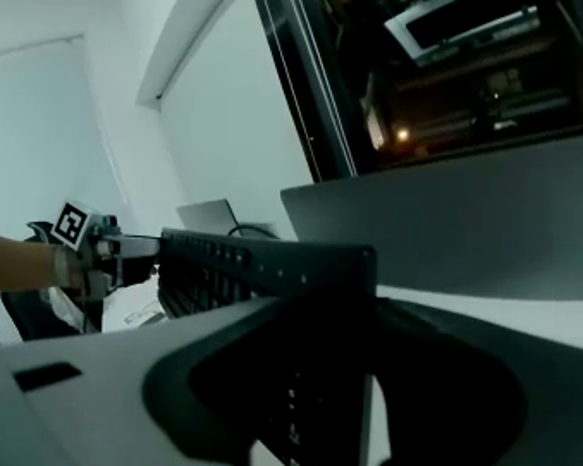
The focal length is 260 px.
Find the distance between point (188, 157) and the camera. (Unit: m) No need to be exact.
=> 1.52
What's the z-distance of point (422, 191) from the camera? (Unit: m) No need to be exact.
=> 0.35
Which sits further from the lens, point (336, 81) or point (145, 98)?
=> point (145, 98)
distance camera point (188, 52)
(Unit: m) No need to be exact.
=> 1.06
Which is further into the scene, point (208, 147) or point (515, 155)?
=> point (208, 147)
